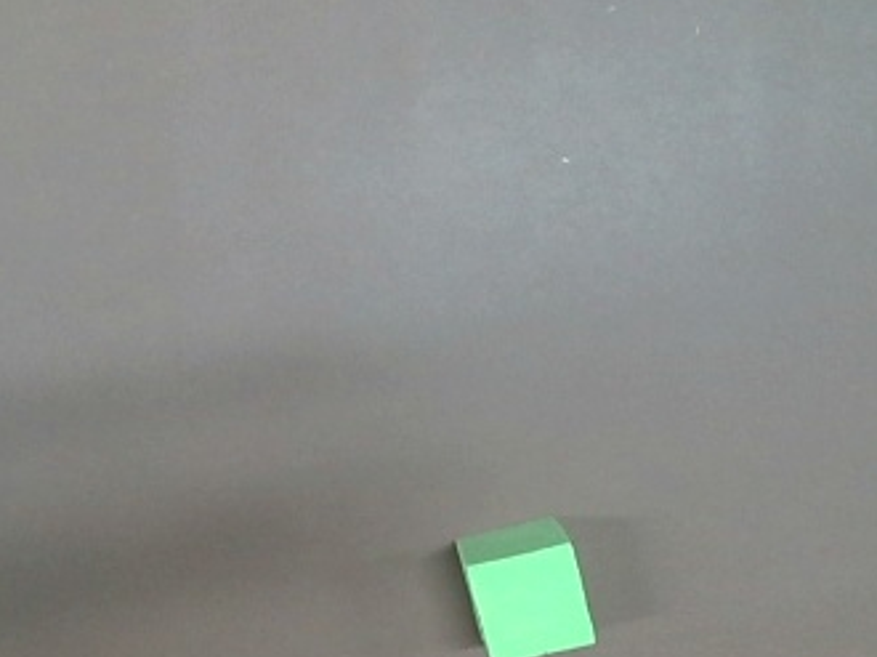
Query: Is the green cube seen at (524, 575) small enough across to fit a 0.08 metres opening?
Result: yes
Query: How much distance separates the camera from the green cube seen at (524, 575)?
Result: Roughly 562 millimetres from the viewpoint.
